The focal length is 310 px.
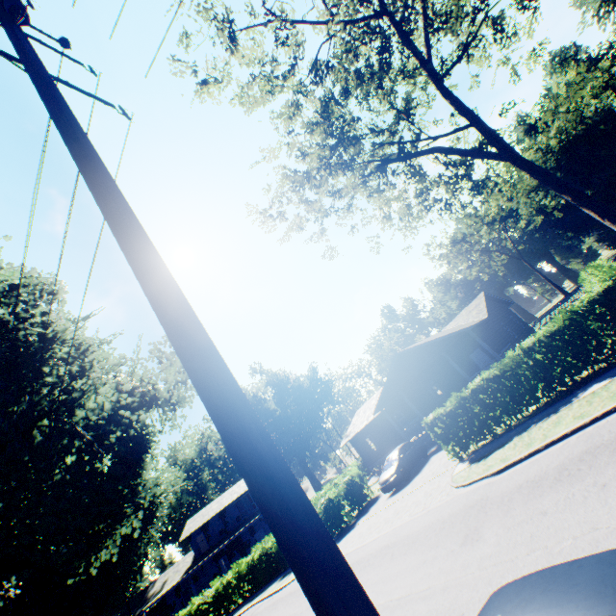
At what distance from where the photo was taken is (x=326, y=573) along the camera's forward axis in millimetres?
1226

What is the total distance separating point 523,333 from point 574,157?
2636 centimetres

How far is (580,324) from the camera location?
35.8 feet

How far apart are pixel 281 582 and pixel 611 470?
67.2 feet

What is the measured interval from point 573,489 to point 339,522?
17503mm

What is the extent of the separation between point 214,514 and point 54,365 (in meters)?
36.5

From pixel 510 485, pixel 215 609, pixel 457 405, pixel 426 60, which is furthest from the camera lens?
pixel 215 609

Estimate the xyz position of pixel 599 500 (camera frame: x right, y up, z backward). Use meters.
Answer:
(5.14, -3.40, -5.43)

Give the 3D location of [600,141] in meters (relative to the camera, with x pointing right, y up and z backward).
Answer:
(35.60, 20.23, -37.53)

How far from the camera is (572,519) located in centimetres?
552

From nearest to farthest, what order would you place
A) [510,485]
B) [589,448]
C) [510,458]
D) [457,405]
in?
[589,448] → [510,485] → [510,458] → [457,405]

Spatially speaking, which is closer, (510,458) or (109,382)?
(510,458)

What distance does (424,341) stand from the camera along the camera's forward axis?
79.5 feet

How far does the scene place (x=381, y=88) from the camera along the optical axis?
14.0m

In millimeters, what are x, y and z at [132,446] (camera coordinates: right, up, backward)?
(-11380, -8948, -19953)

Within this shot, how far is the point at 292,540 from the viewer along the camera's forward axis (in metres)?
1.29

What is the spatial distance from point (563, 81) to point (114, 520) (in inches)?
3227

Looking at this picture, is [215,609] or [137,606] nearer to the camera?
[215,609]

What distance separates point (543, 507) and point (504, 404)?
6918 millimetres

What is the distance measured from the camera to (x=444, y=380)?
27.6m

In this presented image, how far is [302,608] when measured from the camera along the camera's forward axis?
12.1 metres

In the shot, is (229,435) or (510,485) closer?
(229,435)

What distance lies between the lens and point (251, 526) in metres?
39.8
